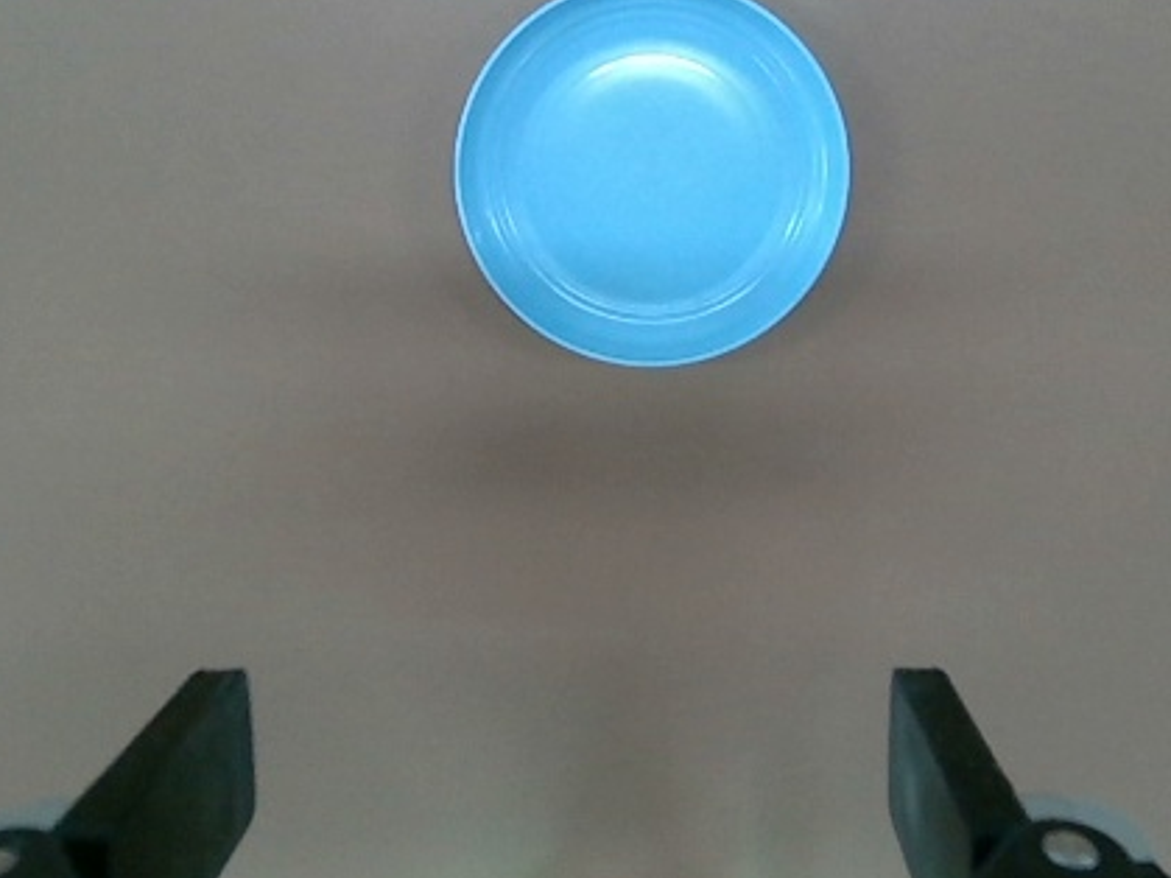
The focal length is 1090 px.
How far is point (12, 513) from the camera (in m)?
0.607
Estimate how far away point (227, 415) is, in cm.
59.5
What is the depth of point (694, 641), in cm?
62.8
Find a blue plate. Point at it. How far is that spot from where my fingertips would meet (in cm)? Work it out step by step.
Where the fingertips would meet: pixel (575, 693), depth ~ 16.4 cm
Blue plate: pixel (652, 171), depth ~ 56.1 cm
Ahead = object depth - fingertip depth = 56.1 - 16.4 = 39.7 cm
Right of the fingertips ~ 1.5 cm
Down from the fingertips ~ -12.0 cm
Total distance = sqrt(ahead**2 + right**2 + down**2) = sqrt(39.7**2 + 1.5**2 + (-12.0)**2) = 41.5 cm
